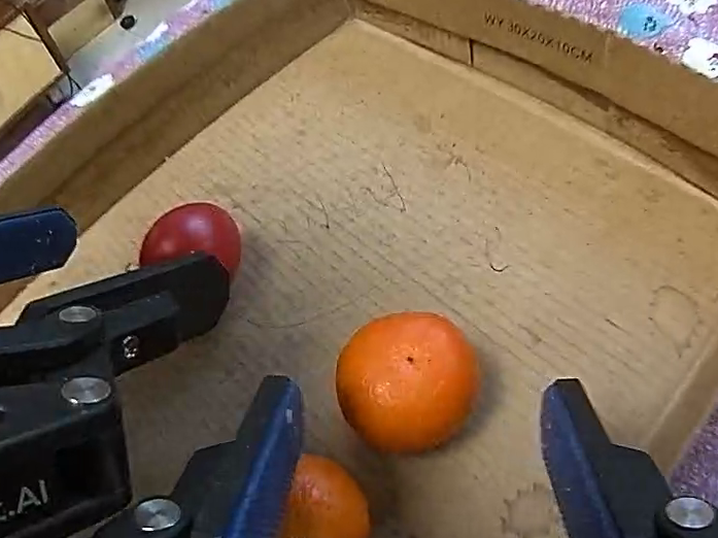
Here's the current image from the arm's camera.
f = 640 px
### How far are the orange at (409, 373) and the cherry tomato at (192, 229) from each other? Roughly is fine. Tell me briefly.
It comes to 77 millimeters.

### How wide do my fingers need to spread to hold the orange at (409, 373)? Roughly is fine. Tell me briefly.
Roughly 33 millimeters.

